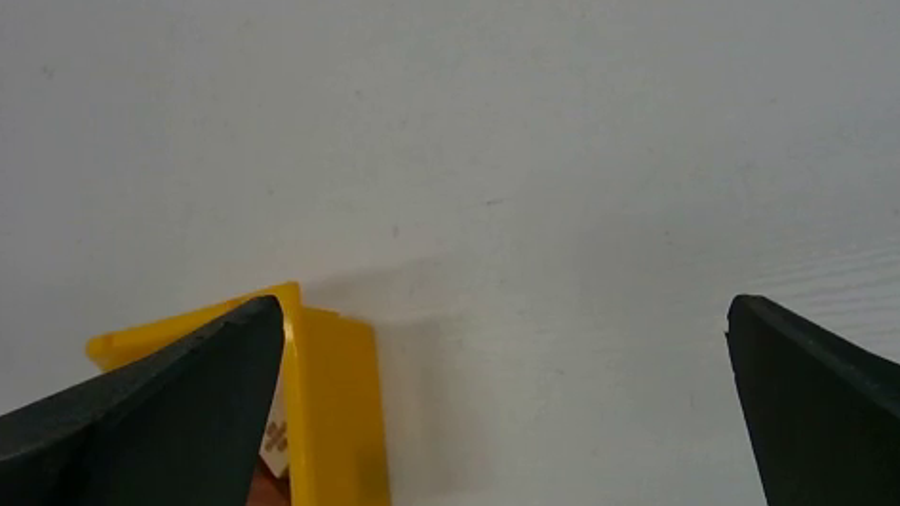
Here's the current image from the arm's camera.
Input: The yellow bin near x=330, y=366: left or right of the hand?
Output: left
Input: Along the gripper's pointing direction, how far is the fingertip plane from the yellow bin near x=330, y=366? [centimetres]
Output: about 8.8 centimetres
